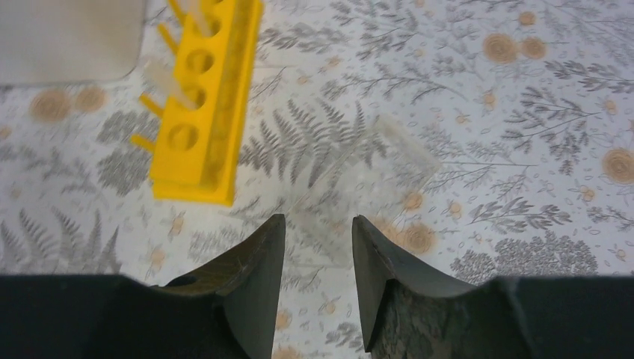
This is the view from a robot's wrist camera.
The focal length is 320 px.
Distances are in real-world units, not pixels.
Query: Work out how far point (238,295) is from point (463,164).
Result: 32.4 cm
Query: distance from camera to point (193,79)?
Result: 25.0 cm
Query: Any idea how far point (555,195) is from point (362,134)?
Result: 21.2 cm
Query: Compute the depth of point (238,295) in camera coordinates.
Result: 6.6 cm
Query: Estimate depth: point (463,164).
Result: 34.0 cm
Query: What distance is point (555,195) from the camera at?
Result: 33.7 cm
